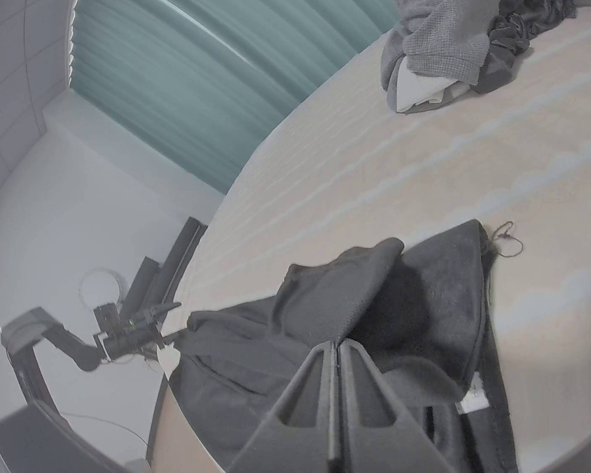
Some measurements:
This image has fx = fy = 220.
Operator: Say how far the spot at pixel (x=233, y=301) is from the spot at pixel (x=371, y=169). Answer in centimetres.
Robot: 32.5 centimetres.
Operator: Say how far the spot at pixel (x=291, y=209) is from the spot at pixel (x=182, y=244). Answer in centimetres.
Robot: 222.6 centimetres.
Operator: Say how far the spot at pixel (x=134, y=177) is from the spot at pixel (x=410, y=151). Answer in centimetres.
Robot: 271.7 centimetres.
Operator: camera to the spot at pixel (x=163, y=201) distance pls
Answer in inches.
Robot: 88.6 inches.
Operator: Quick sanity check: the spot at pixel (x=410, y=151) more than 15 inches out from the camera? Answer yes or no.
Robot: No.
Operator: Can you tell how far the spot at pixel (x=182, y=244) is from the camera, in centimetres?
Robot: 224.9 centimetres.
